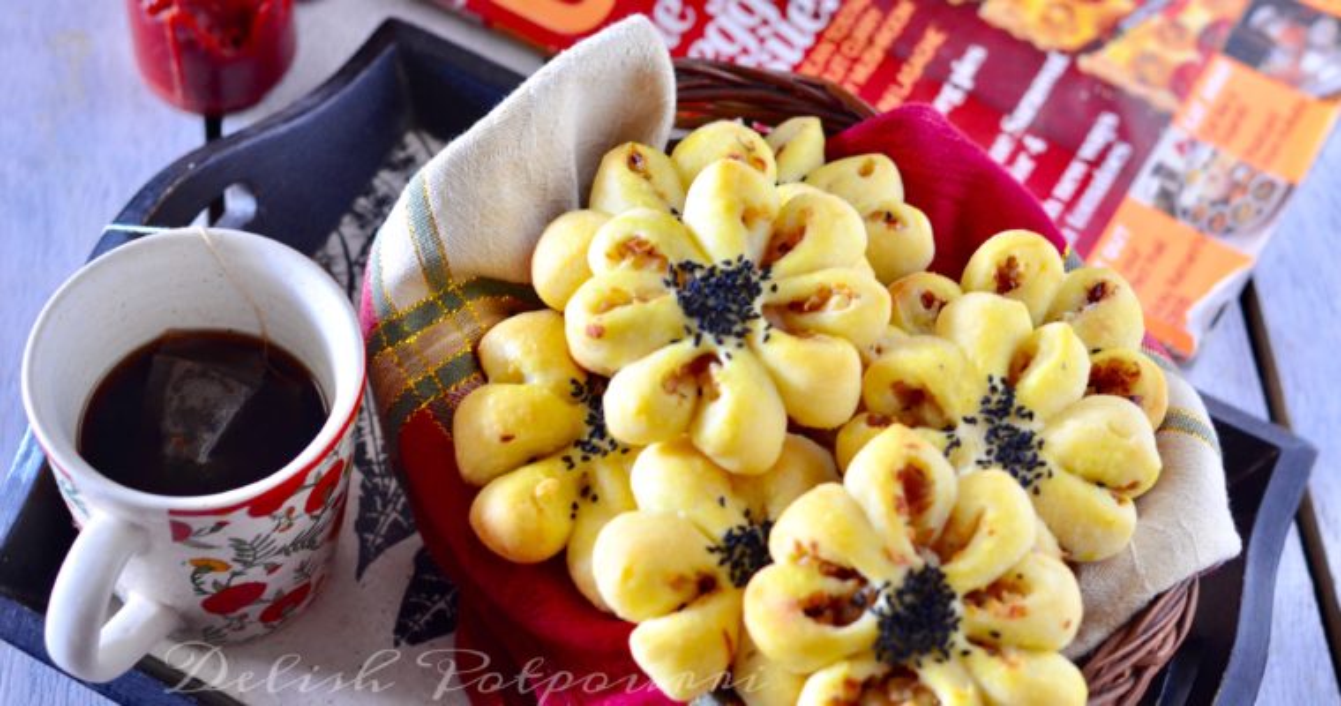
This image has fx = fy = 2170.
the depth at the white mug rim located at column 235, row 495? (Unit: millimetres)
533 mm

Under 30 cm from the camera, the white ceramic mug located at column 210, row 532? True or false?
false

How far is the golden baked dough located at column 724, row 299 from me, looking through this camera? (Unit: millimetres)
537 mm

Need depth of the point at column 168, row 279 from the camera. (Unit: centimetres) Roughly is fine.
58 cm

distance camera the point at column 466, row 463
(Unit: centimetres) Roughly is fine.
56 cm

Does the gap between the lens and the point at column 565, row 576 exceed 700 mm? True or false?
false

